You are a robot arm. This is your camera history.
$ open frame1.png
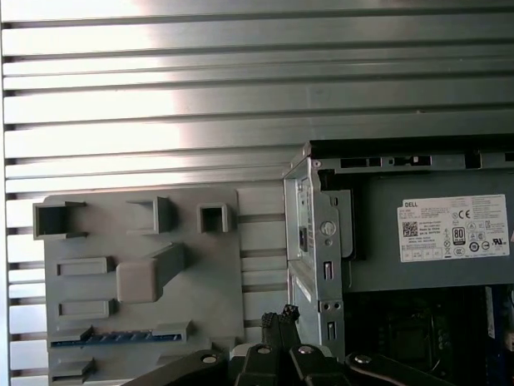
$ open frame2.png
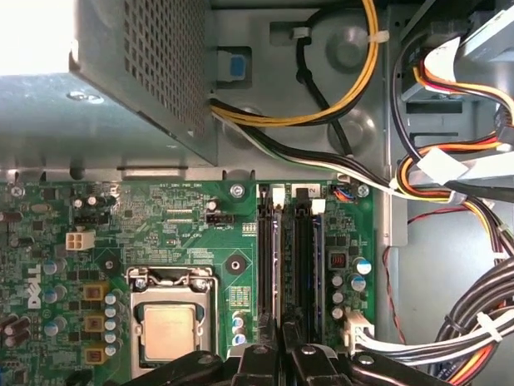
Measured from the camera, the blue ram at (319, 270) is 17 centimeters away.
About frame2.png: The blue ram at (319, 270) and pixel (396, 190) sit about 6 centimeters from each other.
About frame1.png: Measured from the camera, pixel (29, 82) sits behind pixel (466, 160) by 17 centimeters.
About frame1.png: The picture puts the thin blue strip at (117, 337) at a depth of 35 centimeters.
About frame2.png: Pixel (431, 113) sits 19 centimeters from the camera.
